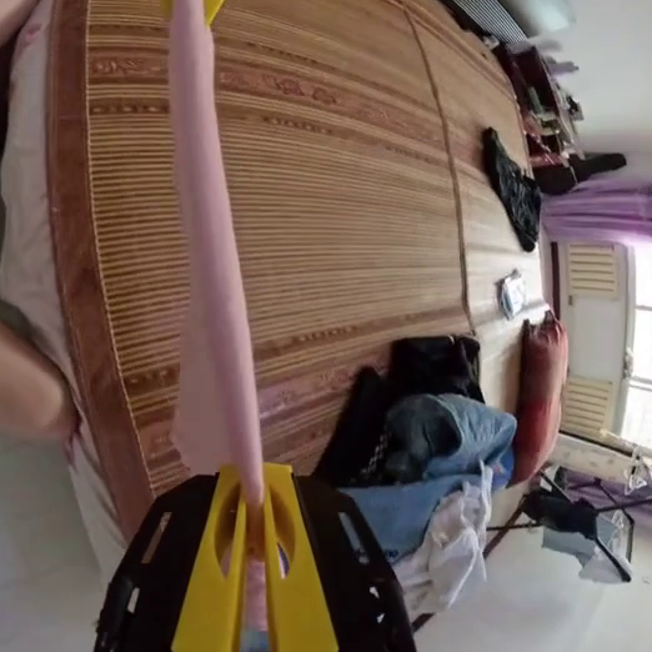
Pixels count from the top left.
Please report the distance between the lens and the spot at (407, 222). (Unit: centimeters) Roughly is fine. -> 111 centimeters
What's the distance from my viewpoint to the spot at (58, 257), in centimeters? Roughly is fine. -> 48 centimeters
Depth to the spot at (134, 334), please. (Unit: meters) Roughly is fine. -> 0.56 meters
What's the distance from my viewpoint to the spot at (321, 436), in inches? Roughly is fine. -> 32 inches
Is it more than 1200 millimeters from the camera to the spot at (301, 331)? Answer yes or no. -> no
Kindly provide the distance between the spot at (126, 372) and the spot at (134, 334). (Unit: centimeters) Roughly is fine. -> 7 centimeters
